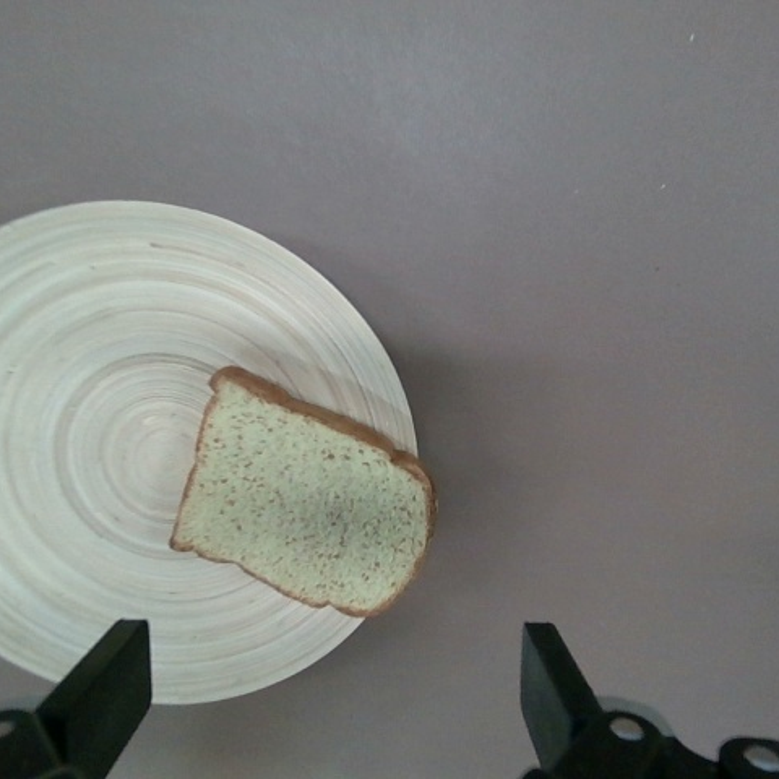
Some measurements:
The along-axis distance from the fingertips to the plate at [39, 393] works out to 20.0cm.
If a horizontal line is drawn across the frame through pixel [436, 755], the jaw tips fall above it.
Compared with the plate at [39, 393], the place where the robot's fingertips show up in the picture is lower.
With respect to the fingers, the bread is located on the left.
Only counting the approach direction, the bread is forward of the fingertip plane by 18.4cm.
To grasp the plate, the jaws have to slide left.
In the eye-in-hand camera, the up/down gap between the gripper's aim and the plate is 4.7cm up.
